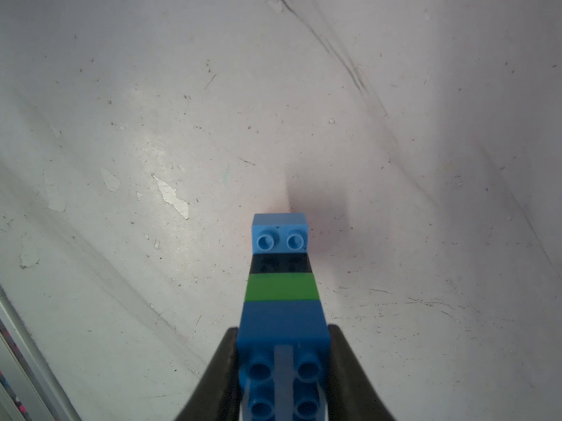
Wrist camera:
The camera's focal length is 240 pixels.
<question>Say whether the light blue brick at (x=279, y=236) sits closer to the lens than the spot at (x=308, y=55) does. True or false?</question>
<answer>true</answer>
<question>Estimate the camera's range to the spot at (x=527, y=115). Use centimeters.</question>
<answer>Approximately 17.0 cm.</answer>
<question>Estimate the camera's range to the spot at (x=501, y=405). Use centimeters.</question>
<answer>That's 25.7 cm.</answer>
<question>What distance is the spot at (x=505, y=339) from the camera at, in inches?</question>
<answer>About 9.1 in from the camera.</answer>
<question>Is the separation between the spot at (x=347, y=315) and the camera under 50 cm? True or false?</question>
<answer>true</answer>
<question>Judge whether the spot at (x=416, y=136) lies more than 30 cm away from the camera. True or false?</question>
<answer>false</answer>
